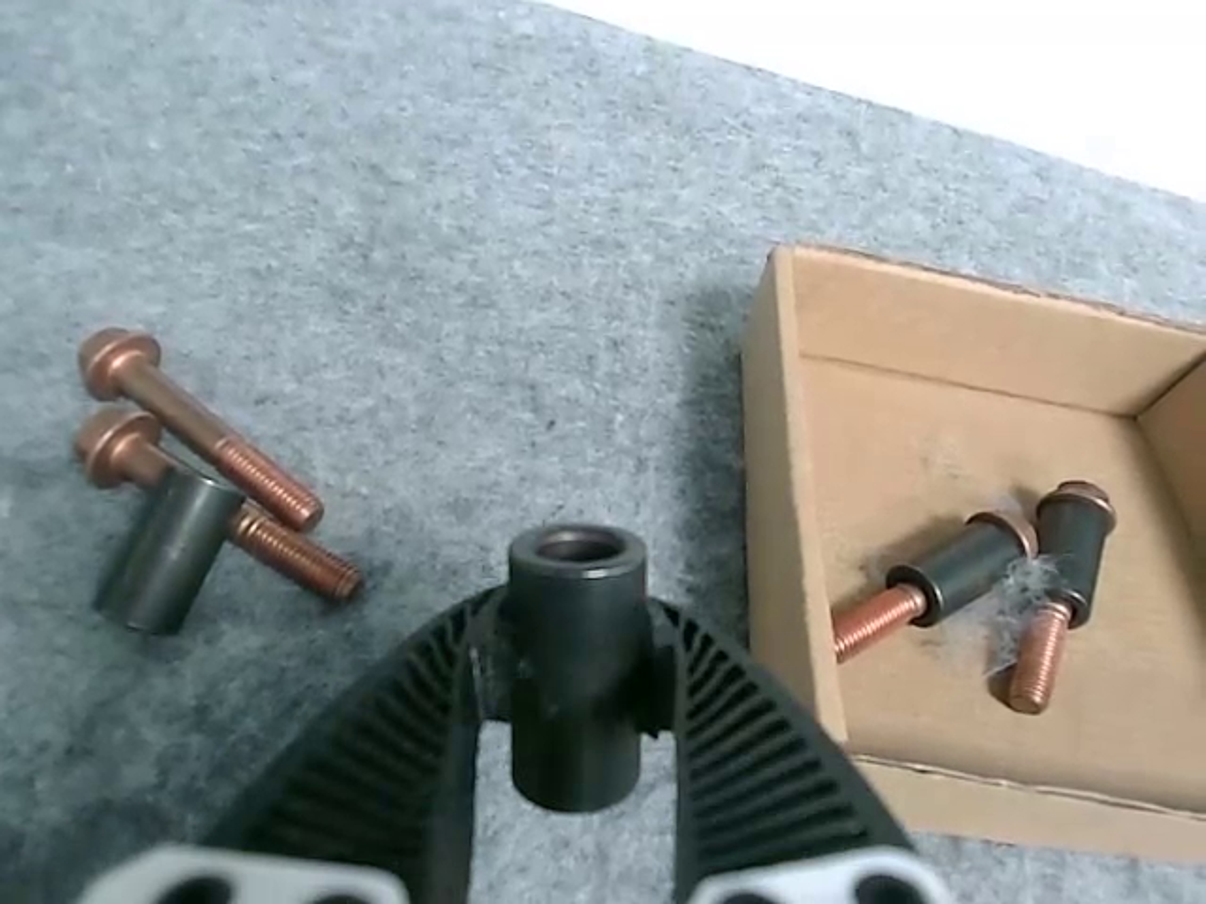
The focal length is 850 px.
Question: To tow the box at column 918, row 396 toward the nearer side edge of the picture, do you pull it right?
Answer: Yes.

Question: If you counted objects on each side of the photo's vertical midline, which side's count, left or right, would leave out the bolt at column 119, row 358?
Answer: Right.

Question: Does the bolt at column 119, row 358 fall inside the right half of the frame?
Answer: No.

